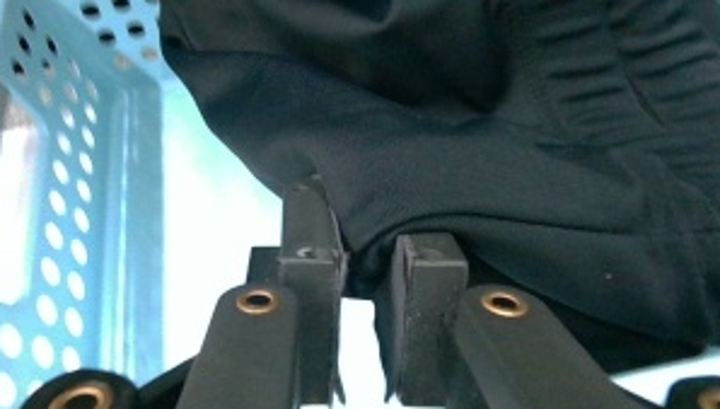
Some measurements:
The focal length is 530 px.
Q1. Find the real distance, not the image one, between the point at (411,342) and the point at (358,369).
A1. Best guess: 126 millimetres.

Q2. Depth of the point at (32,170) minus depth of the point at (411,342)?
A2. Roughly 112 millimetres.

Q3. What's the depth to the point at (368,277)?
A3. Roughly 91 millimetres.

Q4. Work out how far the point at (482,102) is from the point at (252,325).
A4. I get 111 millimetres.

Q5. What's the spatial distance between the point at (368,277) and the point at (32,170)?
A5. Just about 168 millimetres.

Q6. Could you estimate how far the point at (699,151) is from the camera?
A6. Roughly 124 millimetres from the viewpoint.

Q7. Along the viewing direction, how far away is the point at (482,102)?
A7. About 154 millimetres from the camera.

